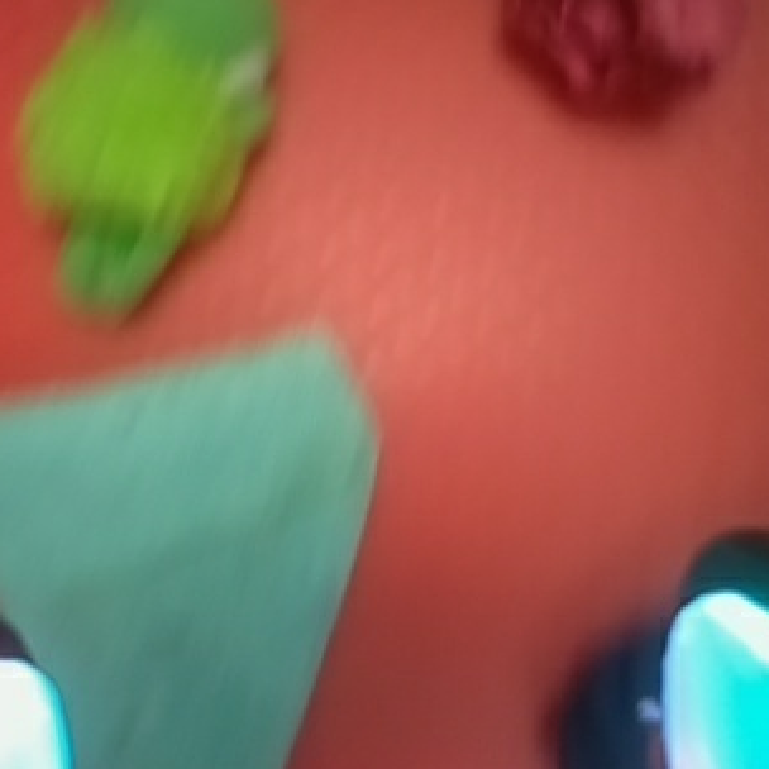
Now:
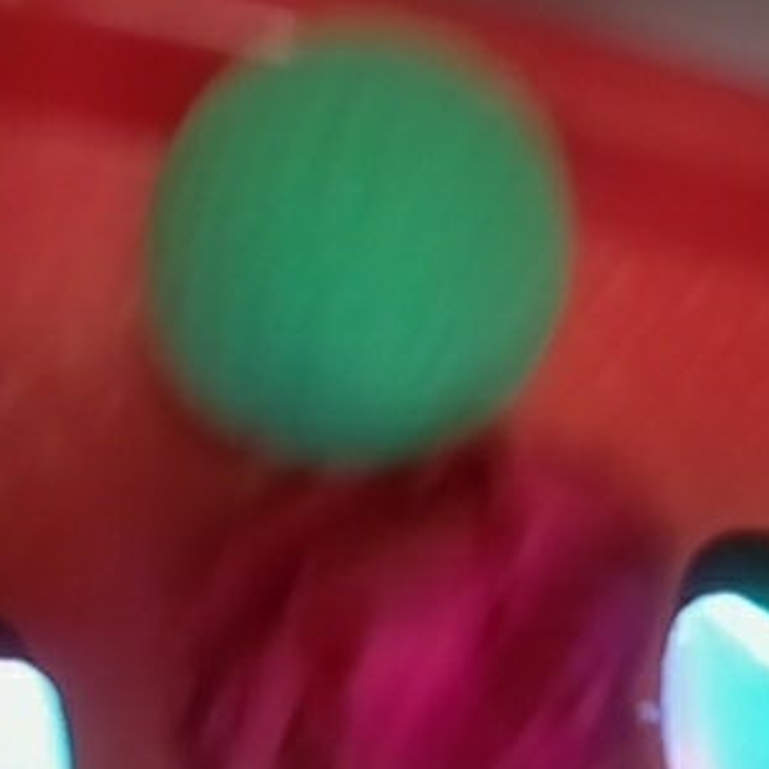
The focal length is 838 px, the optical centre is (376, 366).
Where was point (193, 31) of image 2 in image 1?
out of view
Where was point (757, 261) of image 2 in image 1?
out of view
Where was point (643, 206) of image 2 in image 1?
out of view
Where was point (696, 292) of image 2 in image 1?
out of view
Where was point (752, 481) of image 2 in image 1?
out of view
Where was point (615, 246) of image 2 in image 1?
out of view
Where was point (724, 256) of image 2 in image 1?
out of view
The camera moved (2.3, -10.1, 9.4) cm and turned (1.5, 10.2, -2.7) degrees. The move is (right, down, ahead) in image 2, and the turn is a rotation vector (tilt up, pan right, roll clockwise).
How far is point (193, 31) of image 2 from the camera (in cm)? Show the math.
In image 1: out of view, so can't triangulate
Estimated depth ≈ 9.0 cm
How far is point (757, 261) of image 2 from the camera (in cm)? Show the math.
In image 1: out of view, so can't triangulate
Estimated depth ≈ 11.5 cm
